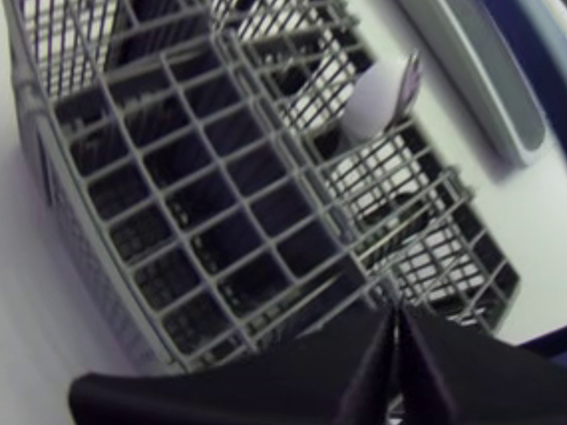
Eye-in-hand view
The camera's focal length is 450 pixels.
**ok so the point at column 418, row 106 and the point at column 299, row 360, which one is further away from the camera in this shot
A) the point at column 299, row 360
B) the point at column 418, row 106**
B) the point at column 418, row 106

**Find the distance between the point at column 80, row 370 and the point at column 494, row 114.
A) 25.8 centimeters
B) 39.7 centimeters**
B) 39.7 centimeters

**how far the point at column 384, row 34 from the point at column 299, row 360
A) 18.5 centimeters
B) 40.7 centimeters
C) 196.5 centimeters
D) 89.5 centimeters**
B) 40.7 centimeters

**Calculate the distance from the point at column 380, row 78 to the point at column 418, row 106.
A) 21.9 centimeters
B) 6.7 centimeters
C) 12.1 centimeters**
A) 21.9 centimeters

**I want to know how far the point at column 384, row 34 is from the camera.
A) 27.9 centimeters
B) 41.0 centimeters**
B) 41.0 centimeters

